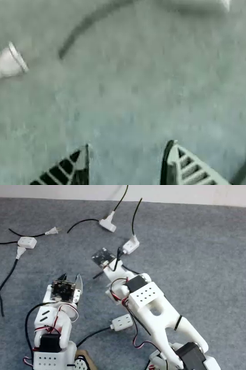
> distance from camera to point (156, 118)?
Around 280 mm
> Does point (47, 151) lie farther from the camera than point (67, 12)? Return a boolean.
False
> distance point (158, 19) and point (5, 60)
Around 139 mm
